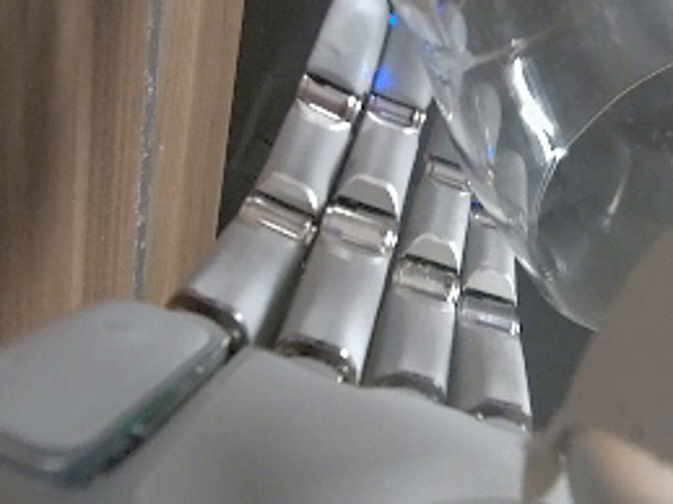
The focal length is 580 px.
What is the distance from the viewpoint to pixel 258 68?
0.534 metres

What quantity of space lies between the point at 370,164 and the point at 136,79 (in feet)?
0.613

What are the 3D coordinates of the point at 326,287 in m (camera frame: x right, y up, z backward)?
(-0.001, -0.006, -0.108)

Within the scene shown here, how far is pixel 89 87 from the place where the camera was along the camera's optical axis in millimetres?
229

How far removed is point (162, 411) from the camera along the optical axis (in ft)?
0.228

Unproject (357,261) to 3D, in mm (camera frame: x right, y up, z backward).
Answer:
(5, -2, -113)

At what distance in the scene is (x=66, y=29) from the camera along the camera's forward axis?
0.662 ft

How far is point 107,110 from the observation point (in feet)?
0.818

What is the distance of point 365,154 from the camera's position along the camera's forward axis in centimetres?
12.5

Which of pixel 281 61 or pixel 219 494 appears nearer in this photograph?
pixel 219 494

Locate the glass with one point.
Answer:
(565, 3)

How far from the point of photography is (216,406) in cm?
7.0

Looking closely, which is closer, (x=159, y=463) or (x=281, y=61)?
(x=159, y=463)

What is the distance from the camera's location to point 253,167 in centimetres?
56.6

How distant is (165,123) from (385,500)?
0.998 feet

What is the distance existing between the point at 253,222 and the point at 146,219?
0.770 ft

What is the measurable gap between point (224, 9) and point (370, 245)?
0.369m
